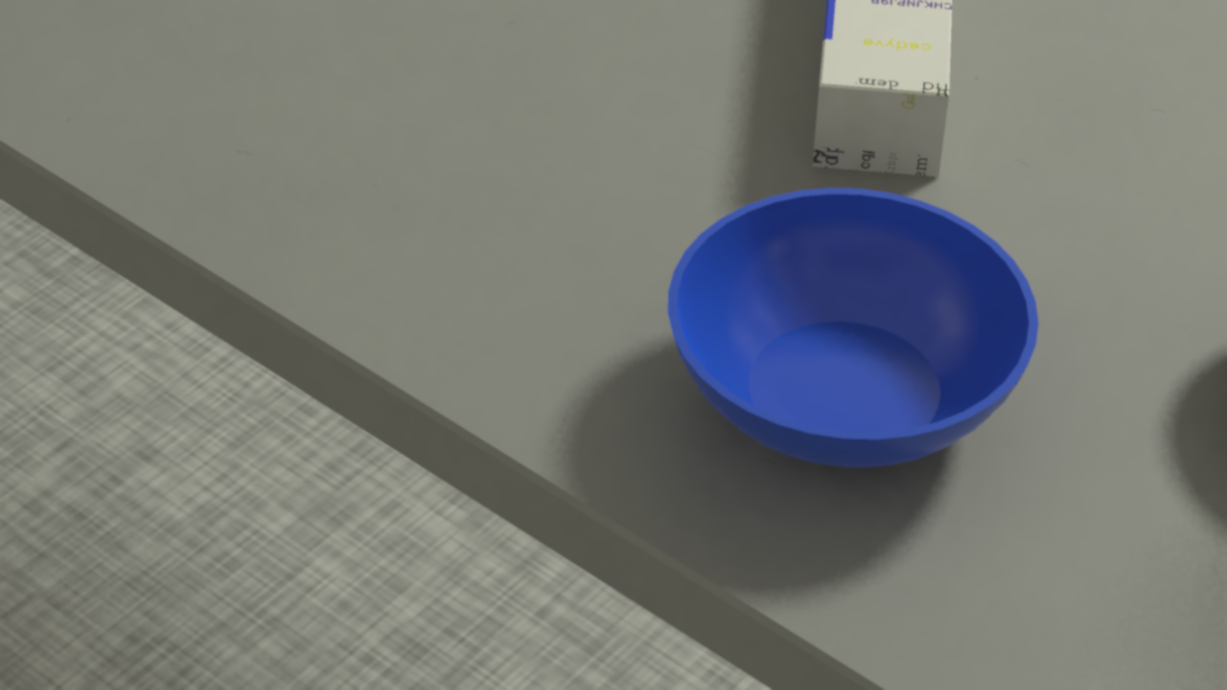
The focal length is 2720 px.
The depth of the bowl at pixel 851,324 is 89.5 cm.
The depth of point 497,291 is 91.0 cm.
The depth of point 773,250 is 89.2 cm.
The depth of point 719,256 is 88.0 cm.
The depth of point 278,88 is 98.8 cm.
